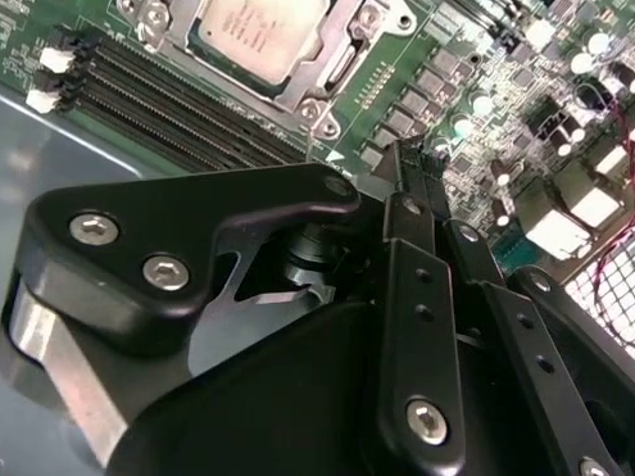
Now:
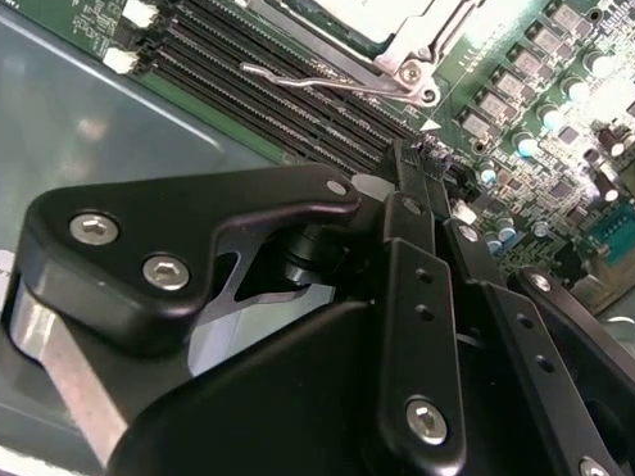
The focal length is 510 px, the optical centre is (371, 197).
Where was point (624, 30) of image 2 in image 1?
[502, 71]
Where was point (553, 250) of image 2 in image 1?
hidden
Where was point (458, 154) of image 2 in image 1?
hidden
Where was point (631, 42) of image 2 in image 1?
[511, 83]
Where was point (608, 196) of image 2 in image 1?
[500, 222]
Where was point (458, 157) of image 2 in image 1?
hidden
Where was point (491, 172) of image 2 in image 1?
hidden
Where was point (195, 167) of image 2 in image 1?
hidden
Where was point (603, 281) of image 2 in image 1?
hidden
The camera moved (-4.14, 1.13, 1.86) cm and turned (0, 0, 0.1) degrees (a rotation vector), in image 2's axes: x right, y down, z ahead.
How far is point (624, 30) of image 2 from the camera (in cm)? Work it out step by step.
In image 1: (502, 71)
Lens distortion: small
With the camera's turn undone = (502, 71) rotated by (0, 0, -0.1) degrees = (502, 71)
Parallax in x = 502 − 624 = -122 px
Pixels from centre = 502 − 371 = 131 px
Depth = (focal length × move right − pixels from centre × move ahead) / parallax = (510 × (-4.14) − 131 × 1.86) / (-122) = (-2111.4 − 243.66) / (-122) = -2355.06 / (-122) = 19.3 cm
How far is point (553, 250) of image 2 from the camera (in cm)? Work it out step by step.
In image 1: hidden, so can't triangulate
Estimated depth ≈ 24.4 cm
